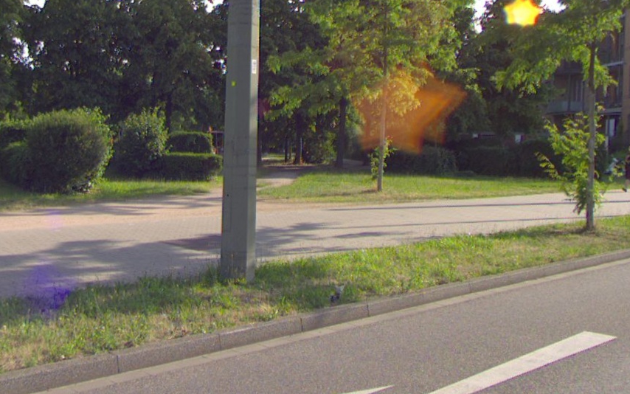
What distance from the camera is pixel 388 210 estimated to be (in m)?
16.3

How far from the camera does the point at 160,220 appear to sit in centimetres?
1255

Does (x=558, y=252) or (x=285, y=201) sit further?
(x=285, y=201)

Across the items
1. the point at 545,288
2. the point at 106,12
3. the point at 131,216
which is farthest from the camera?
the point at 106,12

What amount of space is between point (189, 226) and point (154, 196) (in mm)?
6497

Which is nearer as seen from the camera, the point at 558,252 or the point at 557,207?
the point at 558,252

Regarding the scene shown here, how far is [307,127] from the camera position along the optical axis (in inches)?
1941

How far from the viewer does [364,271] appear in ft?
29.2

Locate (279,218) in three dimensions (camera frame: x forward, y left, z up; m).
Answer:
(13.78, 0.69, -0.38)

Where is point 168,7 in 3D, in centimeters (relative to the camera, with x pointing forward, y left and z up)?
(3434, 700, 878)

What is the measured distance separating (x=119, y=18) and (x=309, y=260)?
27.3 metres

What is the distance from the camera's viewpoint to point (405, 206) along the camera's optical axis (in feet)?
57.0

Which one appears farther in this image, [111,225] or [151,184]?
[151,184]

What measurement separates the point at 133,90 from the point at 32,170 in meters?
23.9

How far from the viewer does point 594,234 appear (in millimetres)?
14185

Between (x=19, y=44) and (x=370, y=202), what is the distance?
70.5 feet

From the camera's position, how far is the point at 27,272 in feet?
24.6

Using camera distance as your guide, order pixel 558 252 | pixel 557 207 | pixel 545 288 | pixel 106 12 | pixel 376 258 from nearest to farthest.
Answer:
1. pixel 545 288
2. pixel 376 258
3. pixel 558 252
4. pixel 557 207
5. pixel 106 12

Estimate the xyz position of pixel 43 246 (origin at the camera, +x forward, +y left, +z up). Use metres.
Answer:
(9.22, 3.55, -0.65)

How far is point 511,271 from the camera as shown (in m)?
9.72

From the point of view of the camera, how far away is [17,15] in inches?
1171

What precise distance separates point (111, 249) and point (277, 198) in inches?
382

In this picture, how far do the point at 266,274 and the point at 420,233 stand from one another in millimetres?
5066
